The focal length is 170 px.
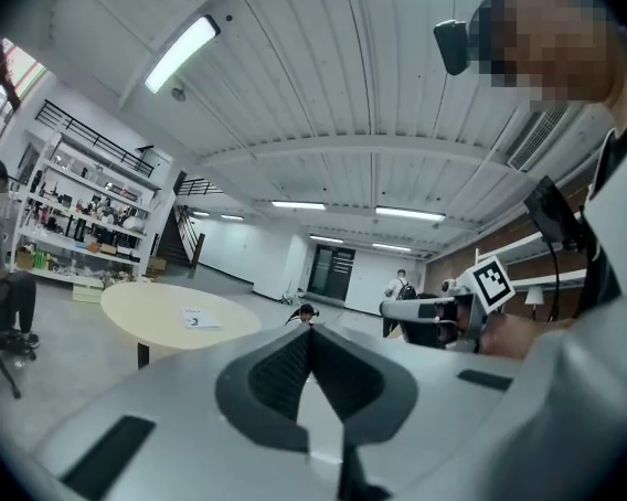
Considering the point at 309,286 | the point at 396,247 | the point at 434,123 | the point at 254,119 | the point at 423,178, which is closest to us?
the point at 434,123

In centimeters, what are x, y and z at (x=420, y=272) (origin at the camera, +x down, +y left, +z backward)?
(82.0, -390.4, -550.3)

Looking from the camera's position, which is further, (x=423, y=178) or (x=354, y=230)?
(x=354, y=230)

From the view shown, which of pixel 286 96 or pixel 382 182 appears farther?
pixel 382 182

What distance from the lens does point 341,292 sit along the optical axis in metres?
6.007

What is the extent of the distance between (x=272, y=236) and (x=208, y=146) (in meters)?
3.406

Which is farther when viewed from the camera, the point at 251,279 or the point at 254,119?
the point at 251,279

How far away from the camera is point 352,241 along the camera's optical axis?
5.595 metres

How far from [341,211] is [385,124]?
240.0 centimetres

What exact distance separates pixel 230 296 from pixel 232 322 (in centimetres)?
396.9

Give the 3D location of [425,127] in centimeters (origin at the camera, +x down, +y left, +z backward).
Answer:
(-136.4, -126.1, -138.0)

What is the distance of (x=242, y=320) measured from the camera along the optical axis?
3.247 feet

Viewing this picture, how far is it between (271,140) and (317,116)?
90.0 centimetres

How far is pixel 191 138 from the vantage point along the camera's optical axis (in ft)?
7.449

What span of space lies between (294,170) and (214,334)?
294.4 centimetres

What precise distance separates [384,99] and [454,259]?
182.89 inches

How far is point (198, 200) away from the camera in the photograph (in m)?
5.737

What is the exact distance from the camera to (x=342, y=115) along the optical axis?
5.114 ft

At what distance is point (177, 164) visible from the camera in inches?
98.70

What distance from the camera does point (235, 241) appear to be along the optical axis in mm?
5845

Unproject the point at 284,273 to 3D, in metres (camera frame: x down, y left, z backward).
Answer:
(0.728, 0.933, -5.241)

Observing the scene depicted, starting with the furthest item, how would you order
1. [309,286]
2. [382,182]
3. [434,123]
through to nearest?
[309,286]
[382,182]
[434,123]

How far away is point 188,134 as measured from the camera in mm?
2142
